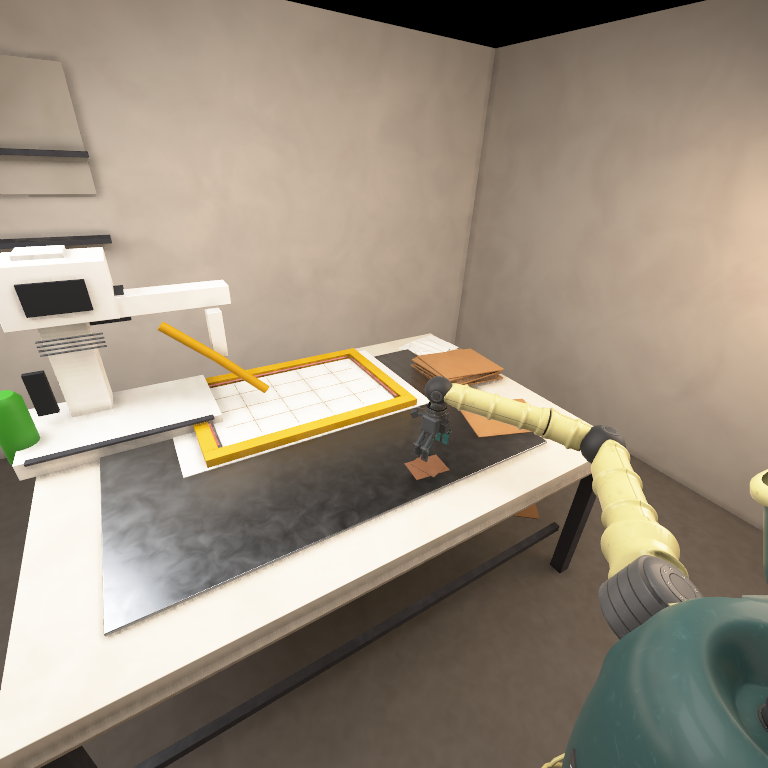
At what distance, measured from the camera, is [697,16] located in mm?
1982

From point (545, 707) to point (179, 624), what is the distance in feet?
4.326

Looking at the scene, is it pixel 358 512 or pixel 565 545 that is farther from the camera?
pixel 565 545

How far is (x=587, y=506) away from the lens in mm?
1732

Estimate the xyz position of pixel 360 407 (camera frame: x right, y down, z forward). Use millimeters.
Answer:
(-97, 97, 1693)

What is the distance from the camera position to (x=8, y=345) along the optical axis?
223.9 centimetres

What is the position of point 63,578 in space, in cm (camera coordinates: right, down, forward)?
(-78.9, 47.9, 100.8)

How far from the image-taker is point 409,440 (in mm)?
1539

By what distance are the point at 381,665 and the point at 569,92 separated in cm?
329.9

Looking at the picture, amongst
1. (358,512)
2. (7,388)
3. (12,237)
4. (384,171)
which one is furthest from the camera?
(384,171)

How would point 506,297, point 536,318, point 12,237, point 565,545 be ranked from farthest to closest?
point 506,297
point 536,318
point 12,237
point 565,545

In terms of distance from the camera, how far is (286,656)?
1.571m

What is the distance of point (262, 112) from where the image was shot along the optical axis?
7.819 feet

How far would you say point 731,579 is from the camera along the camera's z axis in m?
1.954

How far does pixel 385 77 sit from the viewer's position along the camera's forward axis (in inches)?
104.42

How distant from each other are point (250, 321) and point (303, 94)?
1440 mm

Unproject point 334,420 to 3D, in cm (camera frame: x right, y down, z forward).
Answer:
(-19.0, 14.0, 157.1)

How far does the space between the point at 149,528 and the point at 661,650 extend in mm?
1179

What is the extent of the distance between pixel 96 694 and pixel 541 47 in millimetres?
3722

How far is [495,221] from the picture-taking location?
3308 mm

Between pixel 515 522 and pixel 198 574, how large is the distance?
1.686m

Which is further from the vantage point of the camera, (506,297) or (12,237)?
(506,297)
